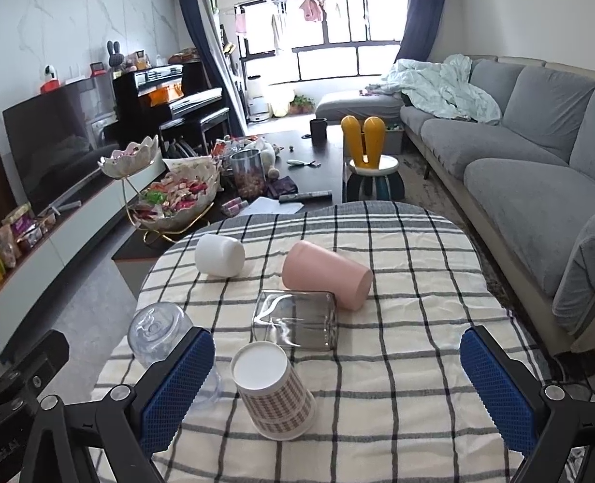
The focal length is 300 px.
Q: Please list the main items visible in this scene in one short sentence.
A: The scene includes cups, a clear glass container, a checked cloth, a bowl of wrapped sweets, a television, a piano and a grey sofa.
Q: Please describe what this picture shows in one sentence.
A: A gripper with blue pads is positioned over a checked cloth holding several cups and containers, with a living room in the background.
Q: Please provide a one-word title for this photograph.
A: Tabletop
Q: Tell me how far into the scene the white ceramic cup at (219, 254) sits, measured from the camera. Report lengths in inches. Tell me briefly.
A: Maybe 18.0 in.
